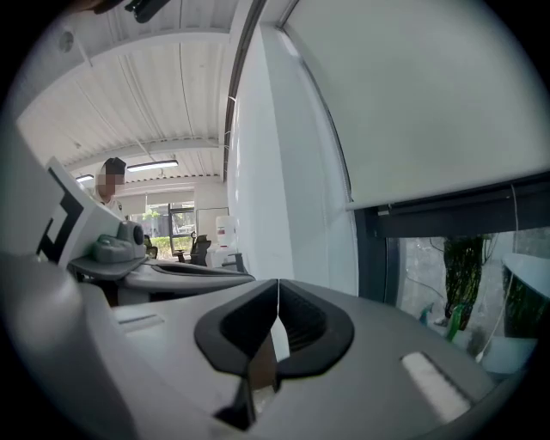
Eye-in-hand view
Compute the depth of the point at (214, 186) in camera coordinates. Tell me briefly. Depth: 148.1 inches.
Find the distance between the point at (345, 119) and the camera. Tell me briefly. Around 11.2 inches.
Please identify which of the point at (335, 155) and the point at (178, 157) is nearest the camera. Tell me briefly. The point at (335, 155), it seems.
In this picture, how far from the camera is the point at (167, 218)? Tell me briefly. Depth: 136.4 inches.
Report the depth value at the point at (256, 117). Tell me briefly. I'd say 16.9 inches.
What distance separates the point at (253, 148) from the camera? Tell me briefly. About 19.1 inches.
